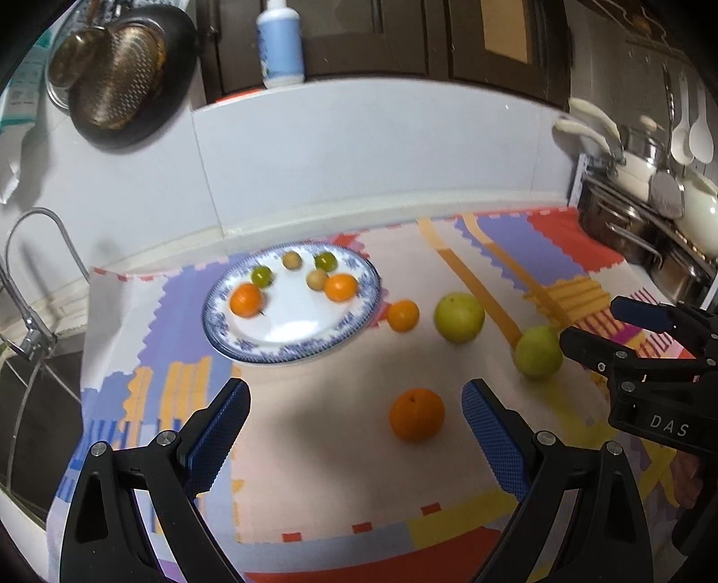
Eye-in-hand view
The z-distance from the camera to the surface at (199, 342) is 281 mm.
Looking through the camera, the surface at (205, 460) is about 67 mm away.
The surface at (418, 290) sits 322 mm from the camera.
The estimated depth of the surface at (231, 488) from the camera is 164 mm.
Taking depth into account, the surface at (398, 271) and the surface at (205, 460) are 316 mm apart.
